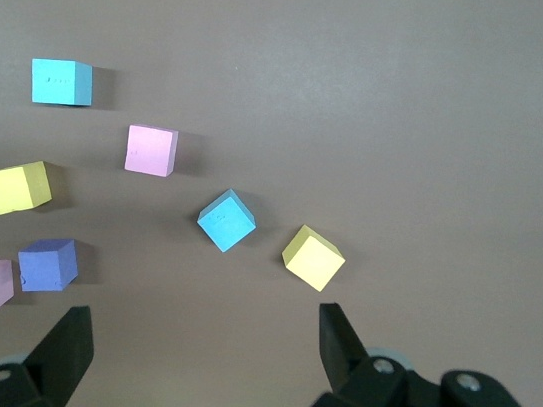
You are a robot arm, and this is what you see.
> how much distance between gripper fingers and the yellow-green cube at (311, 257)
16.2 in.
> Check: the pale pink block at (151, 144) lies to the left of the end effector? (Y/N)
Y.
> Tell me how much farther the gripper must advance to line up with the pale pink block at (151, 144).
14.9 in.
> Compute the up-down displacement of the pale pink block at (151, 144) from the gripper's pointing axis in the gripper's own frame.
Up: 2.0 in.
